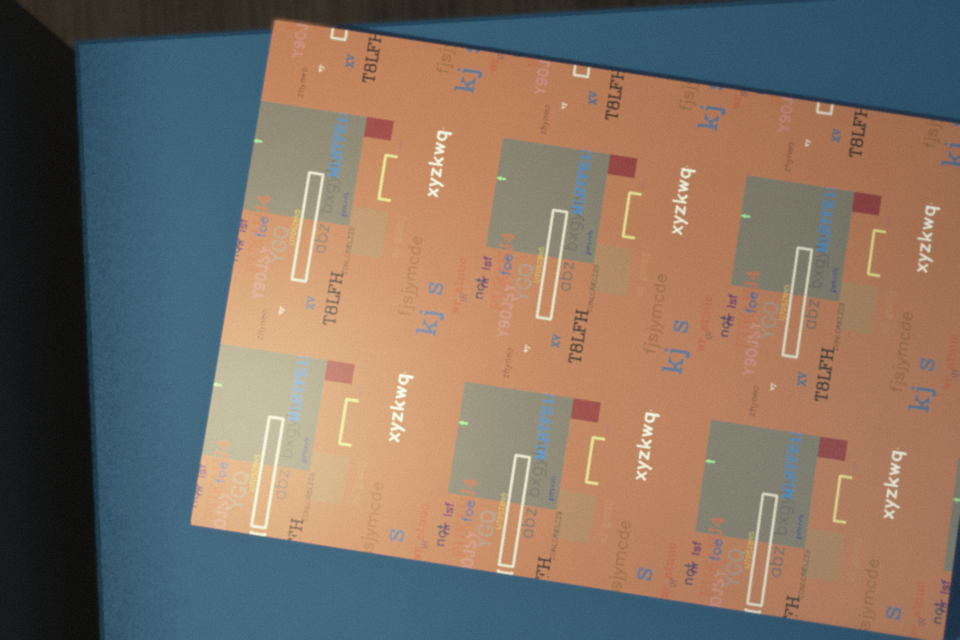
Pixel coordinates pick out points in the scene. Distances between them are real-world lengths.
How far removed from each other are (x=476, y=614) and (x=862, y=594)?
0.112m

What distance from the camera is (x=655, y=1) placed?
1.149 m

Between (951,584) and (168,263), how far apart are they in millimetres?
252

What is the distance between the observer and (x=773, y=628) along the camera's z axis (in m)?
0.387

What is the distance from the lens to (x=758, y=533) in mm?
376

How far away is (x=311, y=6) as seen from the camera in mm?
1149

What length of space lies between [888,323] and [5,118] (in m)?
0.261

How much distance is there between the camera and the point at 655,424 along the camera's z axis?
0.378 m

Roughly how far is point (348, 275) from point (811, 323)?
0.135m

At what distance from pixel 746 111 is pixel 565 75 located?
5.4cm

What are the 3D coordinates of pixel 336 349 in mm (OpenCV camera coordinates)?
(-42, 9, 379)

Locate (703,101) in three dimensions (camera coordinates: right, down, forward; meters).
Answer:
(0.065, -0.064, 0.383)

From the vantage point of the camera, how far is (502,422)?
1.239ft

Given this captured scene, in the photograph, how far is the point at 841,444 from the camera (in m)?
0.377

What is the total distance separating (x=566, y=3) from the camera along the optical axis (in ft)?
3.769

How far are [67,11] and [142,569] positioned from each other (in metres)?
0.875

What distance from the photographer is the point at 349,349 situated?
0.379m

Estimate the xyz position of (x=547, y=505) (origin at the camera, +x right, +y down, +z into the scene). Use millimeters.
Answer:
(19, 53, 376)
